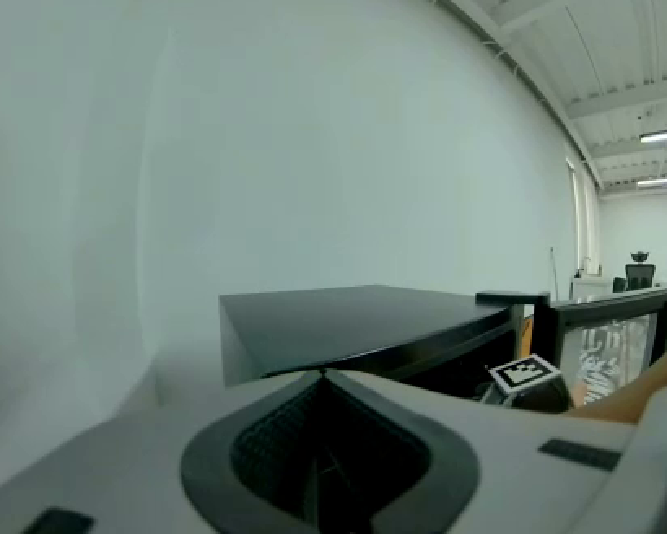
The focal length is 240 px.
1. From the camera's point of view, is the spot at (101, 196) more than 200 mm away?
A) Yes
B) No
A)
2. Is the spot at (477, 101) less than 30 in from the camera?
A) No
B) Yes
A)
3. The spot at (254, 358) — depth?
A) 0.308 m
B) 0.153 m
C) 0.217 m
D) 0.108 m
B)
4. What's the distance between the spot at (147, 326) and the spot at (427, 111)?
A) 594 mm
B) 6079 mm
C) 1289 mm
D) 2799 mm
C)
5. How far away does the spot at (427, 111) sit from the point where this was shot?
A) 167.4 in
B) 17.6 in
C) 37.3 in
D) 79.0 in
C)
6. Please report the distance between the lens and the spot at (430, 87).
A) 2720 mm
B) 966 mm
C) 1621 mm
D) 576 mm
B)
